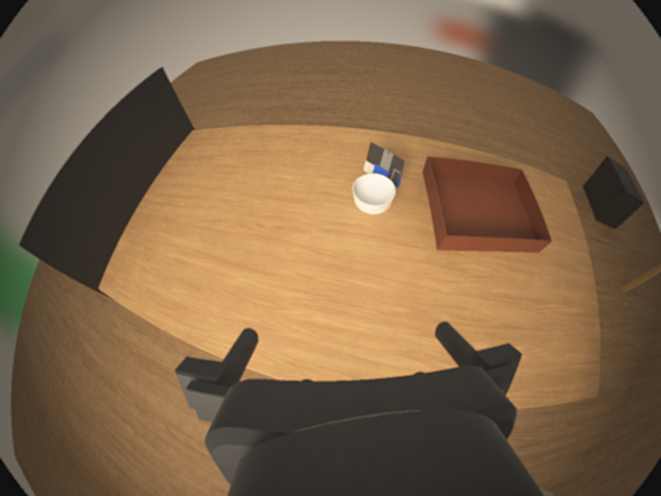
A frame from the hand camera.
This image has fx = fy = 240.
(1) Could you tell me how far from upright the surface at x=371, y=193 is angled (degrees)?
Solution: 90
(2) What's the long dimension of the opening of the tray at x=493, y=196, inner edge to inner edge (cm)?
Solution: 25.1
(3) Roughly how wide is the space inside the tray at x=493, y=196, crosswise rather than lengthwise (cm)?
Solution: 19.1
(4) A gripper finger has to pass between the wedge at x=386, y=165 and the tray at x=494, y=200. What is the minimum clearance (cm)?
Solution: 5.8
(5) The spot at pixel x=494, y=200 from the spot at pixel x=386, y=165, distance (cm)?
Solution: 26.0
